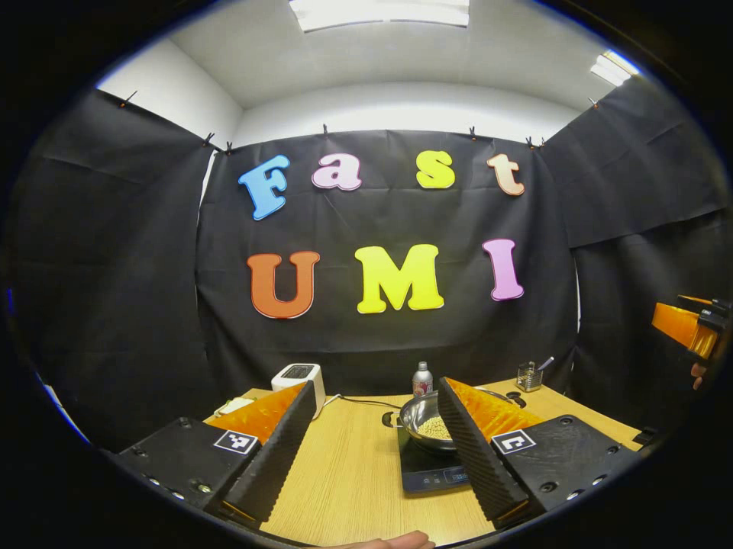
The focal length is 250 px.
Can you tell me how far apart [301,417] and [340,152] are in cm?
120.1

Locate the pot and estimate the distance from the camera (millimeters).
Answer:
(431, 425), 463 millimeters

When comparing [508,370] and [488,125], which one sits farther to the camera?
[488,125]

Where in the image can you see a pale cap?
(423, 365)

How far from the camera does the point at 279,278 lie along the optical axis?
0.943 metres

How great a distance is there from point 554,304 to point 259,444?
3.846ft

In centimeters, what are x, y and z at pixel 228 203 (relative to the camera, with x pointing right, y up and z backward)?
(-64.4, 37.1, -96.2)

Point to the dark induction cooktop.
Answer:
(431, 469)

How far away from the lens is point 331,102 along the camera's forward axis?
137.2 cm

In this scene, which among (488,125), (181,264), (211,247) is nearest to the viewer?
(181,264)

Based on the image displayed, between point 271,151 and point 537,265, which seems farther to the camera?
point 271,151

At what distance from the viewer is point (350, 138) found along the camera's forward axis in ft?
3.448

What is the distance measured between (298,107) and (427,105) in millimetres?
937

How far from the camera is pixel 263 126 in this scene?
4.427 feet

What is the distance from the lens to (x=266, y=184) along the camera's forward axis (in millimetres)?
995

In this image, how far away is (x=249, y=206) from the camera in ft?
3.189

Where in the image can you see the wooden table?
(355, 473)

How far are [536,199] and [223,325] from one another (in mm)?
1573

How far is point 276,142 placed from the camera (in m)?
1.048

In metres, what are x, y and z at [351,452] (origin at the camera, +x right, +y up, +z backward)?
(-0.045, -0.467, -0.422)

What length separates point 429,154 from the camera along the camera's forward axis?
40.03 inches
